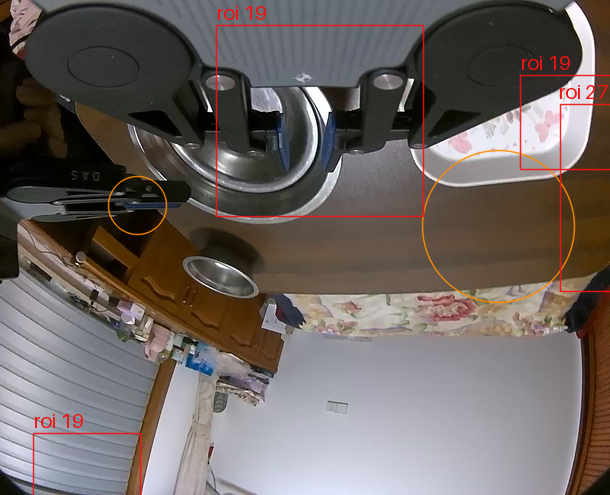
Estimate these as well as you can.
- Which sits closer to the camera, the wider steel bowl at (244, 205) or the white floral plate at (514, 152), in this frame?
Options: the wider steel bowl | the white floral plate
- the white floral plate
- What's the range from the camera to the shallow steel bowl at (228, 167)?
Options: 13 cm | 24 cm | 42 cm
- 24 cm
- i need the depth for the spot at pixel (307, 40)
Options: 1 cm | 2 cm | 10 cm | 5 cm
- 5 cm
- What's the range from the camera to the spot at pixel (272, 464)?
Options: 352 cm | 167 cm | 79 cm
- 167 cm
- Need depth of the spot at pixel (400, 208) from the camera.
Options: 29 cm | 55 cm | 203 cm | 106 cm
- 29 cm
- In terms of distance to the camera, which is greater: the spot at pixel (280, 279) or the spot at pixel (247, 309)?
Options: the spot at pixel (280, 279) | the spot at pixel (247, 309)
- the spot at pixel (247, 309)
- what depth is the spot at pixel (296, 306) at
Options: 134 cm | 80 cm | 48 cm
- 134 cm
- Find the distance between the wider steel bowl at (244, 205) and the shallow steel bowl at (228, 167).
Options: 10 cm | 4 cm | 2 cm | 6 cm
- 4 cm
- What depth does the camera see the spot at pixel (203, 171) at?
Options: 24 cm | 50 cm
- 24 cm
